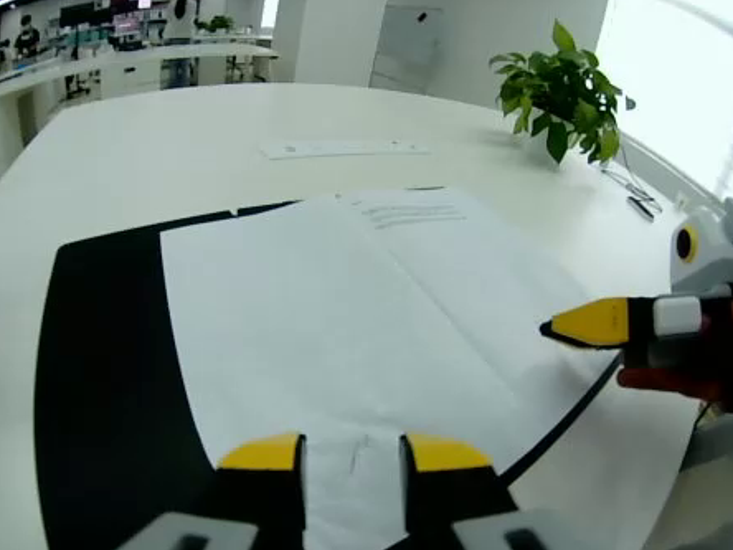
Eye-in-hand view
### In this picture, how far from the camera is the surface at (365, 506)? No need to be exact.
approx. 145 millimetres

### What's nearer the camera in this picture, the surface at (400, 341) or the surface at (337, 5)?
the surface at (400, 341)

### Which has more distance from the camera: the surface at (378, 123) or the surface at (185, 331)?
the surface at (378, 123)

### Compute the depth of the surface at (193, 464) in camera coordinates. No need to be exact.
approx. 144 millimetres

